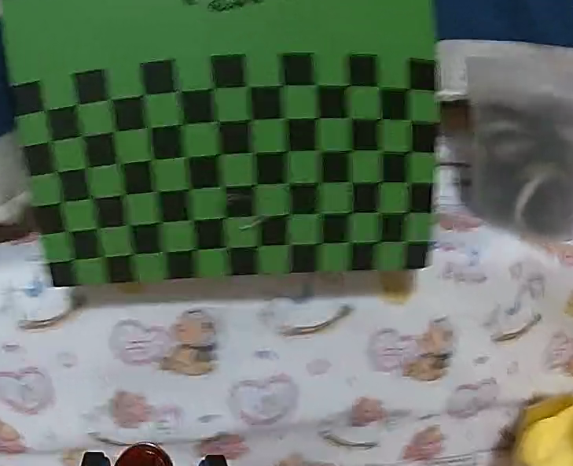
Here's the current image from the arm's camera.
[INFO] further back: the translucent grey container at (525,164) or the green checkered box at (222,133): The translucent grey container
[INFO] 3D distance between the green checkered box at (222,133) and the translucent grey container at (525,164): 7 in
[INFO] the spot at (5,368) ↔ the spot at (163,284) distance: 4 in
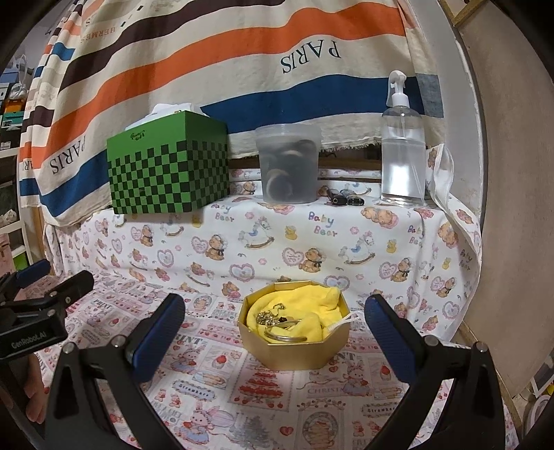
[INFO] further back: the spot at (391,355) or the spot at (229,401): The spot at (229,401)
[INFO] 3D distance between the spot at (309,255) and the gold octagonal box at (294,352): 5 in
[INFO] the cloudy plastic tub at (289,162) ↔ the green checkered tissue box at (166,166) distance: 6 in
